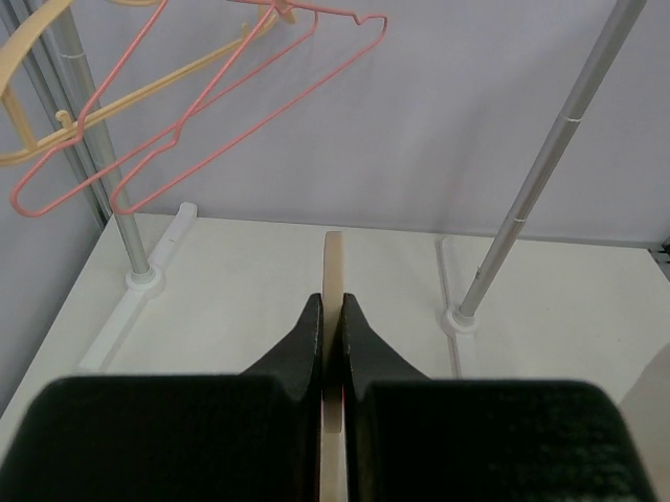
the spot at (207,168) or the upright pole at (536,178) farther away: The spot at (207,168)
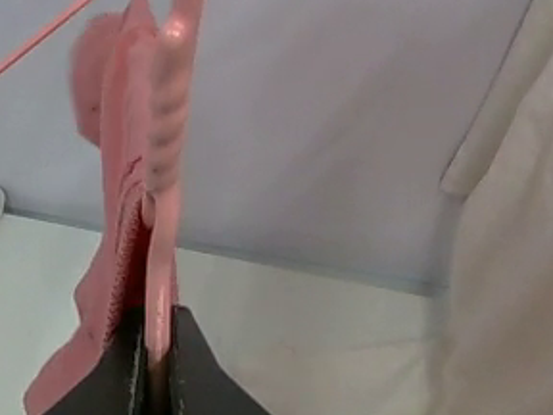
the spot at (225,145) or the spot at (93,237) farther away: The spot at (93,237)
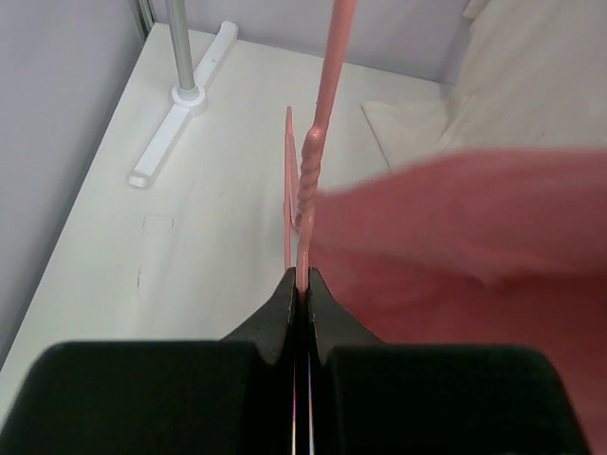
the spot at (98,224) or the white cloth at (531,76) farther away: The spot at (98,224)
